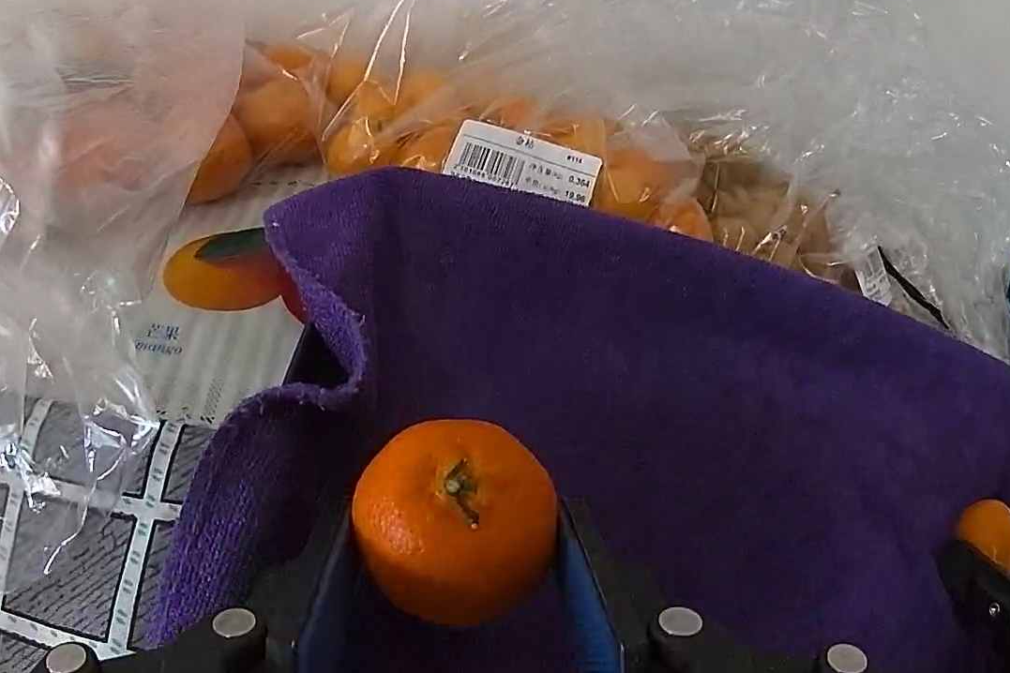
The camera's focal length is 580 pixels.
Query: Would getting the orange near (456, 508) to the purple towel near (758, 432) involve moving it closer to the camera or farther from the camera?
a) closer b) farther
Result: b
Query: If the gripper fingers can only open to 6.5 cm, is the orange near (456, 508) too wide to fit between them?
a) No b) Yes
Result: a
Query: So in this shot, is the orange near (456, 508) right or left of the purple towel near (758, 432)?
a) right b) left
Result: b
